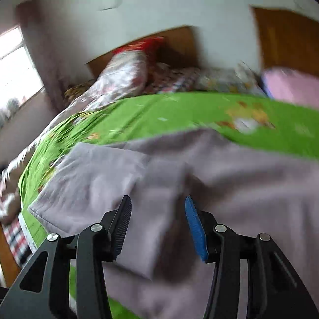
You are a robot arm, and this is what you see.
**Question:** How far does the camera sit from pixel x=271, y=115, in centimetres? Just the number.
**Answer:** 26.2

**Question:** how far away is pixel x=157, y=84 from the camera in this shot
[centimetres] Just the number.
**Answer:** 111.3

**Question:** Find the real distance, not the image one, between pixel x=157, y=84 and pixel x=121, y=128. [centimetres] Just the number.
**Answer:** 90.0

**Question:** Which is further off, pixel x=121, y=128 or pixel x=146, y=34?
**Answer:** pixel x=146, y=34

